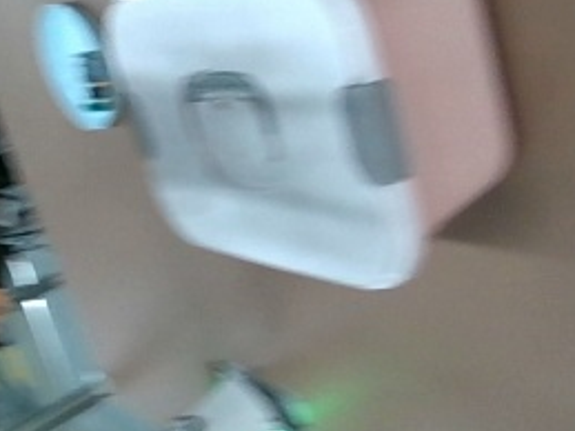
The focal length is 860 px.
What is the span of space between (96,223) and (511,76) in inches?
36.92

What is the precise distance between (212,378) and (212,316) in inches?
5.55

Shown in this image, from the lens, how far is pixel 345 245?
1.974 feet

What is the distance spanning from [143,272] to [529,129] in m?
0.83

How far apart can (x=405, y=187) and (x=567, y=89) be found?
14.1 cm

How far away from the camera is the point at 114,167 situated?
1.26m

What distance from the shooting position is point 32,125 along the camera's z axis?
4.820 ft

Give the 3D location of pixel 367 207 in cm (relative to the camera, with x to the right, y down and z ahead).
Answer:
(5.1, -0.5, 56.4)

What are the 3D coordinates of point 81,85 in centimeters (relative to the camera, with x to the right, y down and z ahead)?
(-29.4, -18.5, 120.4)

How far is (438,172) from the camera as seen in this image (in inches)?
22.58

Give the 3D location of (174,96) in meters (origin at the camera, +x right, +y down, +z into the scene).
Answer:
(-0.093, -0.098, 0.701)

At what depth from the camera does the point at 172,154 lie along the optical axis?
746 mm

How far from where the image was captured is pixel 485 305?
0.75 metres

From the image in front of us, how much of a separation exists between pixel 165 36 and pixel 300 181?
169 millimetres

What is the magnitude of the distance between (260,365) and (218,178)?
0.50 m

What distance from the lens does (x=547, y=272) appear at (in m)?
0.67

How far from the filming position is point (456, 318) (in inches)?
30.99

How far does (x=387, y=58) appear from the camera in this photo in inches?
20.76
